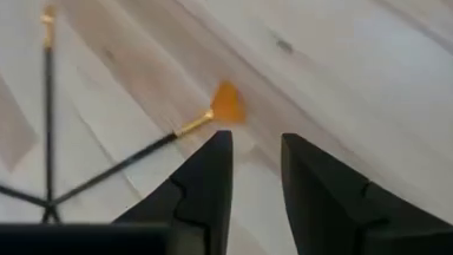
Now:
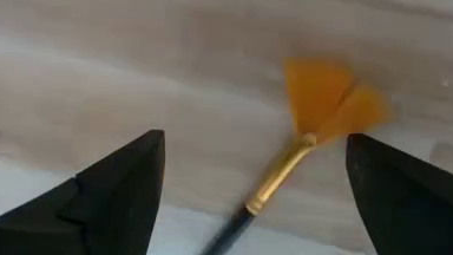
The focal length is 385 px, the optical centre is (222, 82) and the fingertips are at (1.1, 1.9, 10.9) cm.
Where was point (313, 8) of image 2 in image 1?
[239, 66]
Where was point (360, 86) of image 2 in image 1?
[240, 103]
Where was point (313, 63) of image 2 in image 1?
[228, 85]
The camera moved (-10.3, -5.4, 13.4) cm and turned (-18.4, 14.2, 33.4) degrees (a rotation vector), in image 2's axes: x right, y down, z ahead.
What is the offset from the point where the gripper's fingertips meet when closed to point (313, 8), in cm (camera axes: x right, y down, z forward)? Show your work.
Same point in image 1: (239, 66)
Lens distortion: small
Corrected for the turn = (239, 66) rotated by (18.4, -14.2, -33.4) degrees = (94, -38)
Disparity in x = 94 - 313 = -219 px
Pixels from centre = 94 - 222 = -128 px
Depth = (focal length * move right - pixels from centre * move ahead) / disparity = (385 * (-10.3) - (-128) * 13.4) / (-219) = (-3965.5 - (-1715.2)) / (-219) = -2250.3 / (-219) = 10.3 cm
Right of the camera = (x - centre x) * depth / focal length = (313 - 222) * 10.3 / 385 = 2.4 cm
Down from the camera = (y - centre y) * depth / focal length = (8 - 82) * 10.3 / 385 = -2.0 cm
From the fingertips = (right, down, depth) - fingertips = (2.4, -2.0, 10.3) - (1.1, 1.9, 10.9) = (1.3, -3.9, -0.6) cm
If I closed now, would that point be between the fingertips? no
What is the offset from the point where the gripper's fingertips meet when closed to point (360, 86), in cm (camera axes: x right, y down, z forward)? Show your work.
Same point in image 1: (240, 103)
Lens distortion: small
Corrected for the turn = (240, 103) rotated by (18.4, -14.2, -33.4) degrees = (119, -3)
Disparity in x = 119 - 360 = -241 px
Pixels from centre = 119 - 222 = -103 px
Depth = (focal length * move right - pixels from centre * move ahead) / disparity = (385 * (-10.3) - (-103) * 13.4) / (-241) = (-3965.5 - (-1380.2)) / (-241) = -2585.3 / (-241) = 10.7 cm
Right of the camera = (x - centre x) * depth / focal length = (360 - 222) * 10.7 / 385 = 3.8 cm
Down from the camera = (y - centre y) * depth / focal length = (86 - 82) * 10.7 / 385 = 0.1 cm
From the fingertips = (right, down, depth) - fingertips = (3.8, 0.1, 10.7) - (1.1, 1.9, 10.9) = (2.7, -1.8, -0.2) cm
If I closed now, would that point be between the fingertips? maybe
